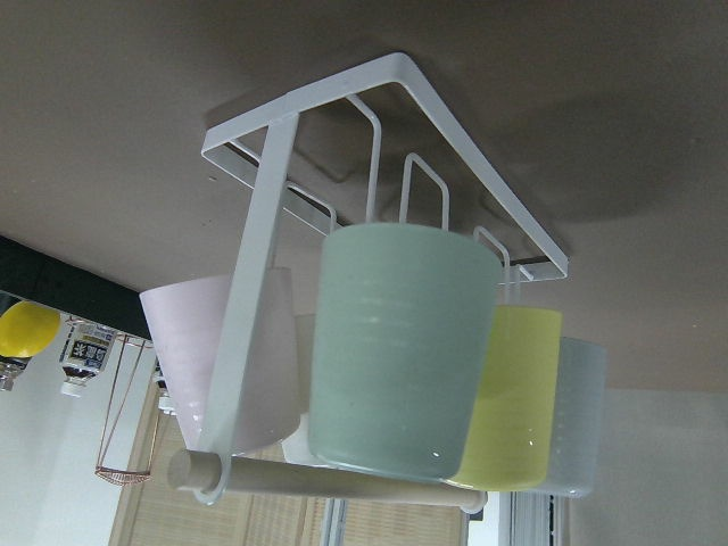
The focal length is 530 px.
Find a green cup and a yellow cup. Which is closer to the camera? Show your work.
Green cup: pixel (407, 290), depth ≈ 18.1 cm
Yellow cup: pixel (509, 435), depth ≈ 23.6 cm
Compare the depths: 18.1 < 23.6
Answer: green cup
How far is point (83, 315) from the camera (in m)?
0.573
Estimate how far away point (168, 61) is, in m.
0.243
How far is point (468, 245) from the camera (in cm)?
18.8
